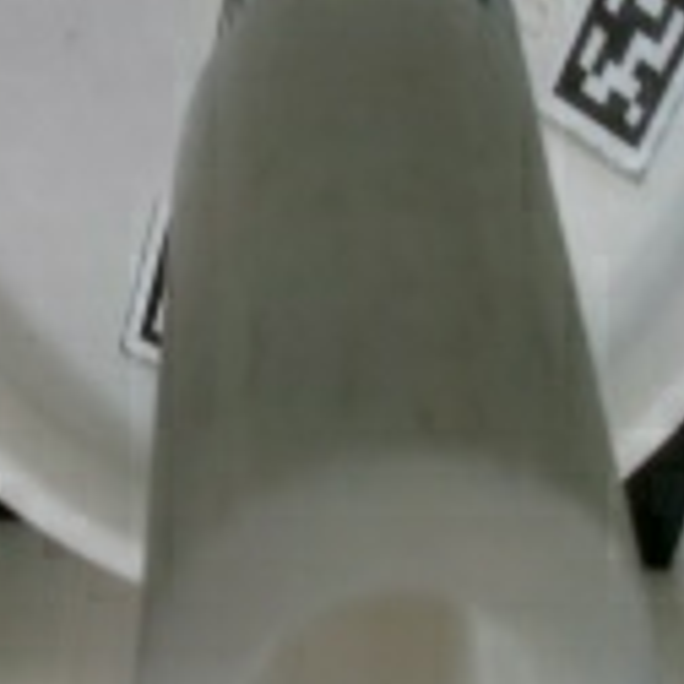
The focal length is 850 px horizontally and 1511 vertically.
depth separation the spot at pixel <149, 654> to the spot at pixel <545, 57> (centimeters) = 9.6
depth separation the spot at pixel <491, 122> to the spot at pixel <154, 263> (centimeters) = 9.3
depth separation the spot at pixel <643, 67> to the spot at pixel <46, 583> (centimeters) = 3.1
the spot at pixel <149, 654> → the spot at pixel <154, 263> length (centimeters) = 11.0
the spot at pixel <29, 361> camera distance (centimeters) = 17.5
